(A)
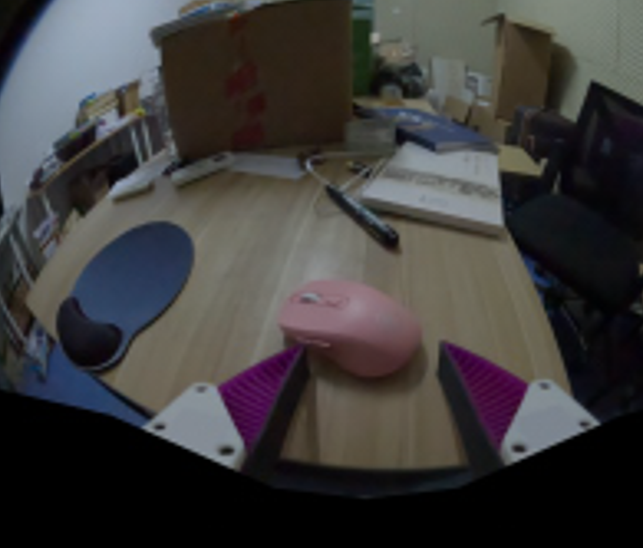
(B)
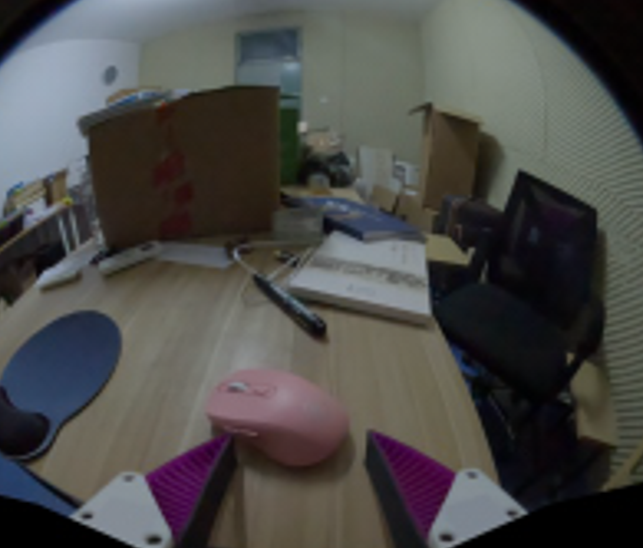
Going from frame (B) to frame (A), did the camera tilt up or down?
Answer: down
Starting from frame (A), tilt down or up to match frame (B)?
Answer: up
